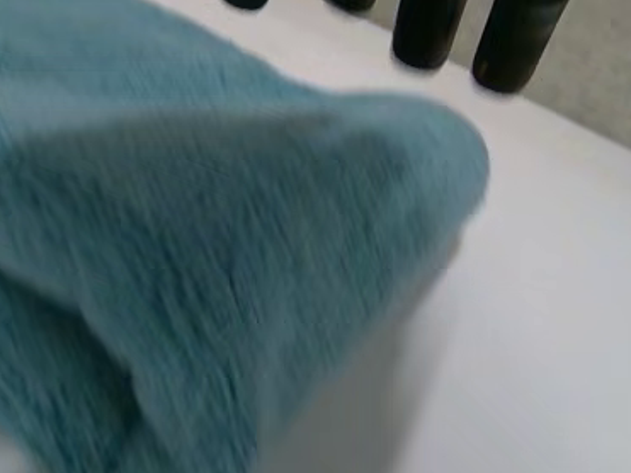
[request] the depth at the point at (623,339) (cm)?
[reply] 42.0 cm
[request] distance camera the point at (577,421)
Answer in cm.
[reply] 36.3 cm
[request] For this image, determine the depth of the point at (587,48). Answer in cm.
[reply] 61.1 cm
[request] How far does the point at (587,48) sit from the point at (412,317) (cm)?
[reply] 35.9 cm
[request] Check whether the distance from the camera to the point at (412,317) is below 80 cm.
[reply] Yes
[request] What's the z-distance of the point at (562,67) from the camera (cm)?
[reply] 62.3 cm
